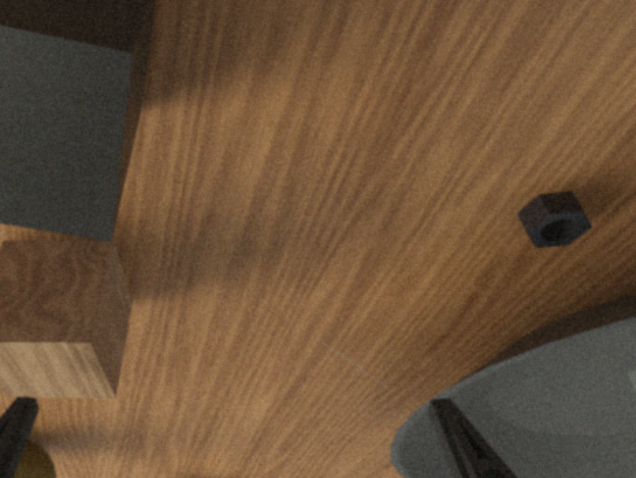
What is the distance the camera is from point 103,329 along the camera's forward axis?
12.9cm

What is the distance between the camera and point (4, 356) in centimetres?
12.1

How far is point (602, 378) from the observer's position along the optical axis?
21.4 cm

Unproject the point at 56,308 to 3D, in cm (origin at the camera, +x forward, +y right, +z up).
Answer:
(12.3, -6.5, -1.8)

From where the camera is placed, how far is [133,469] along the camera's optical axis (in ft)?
0.948

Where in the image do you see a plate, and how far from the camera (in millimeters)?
(601, 422), 247 millimeters

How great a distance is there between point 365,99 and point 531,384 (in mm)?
147

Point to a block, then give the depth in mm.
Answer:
[52, 319], 121 mm

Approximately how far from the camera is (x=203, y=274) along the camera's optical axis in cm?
15.4

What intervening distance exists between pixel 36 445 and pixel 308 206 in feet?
0.683

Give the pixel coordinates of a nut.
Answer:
[550, 211]

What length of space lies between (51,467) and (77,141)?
237mm

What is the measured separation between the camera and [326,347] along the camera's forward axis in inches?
7.59

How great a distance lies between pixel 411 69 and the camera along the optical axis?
0.107m

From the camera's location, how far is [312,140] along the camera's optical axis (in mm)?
119

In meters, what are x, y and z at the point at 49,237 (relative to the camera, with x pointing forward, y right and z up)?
(0.135, -0.074, 0.000)
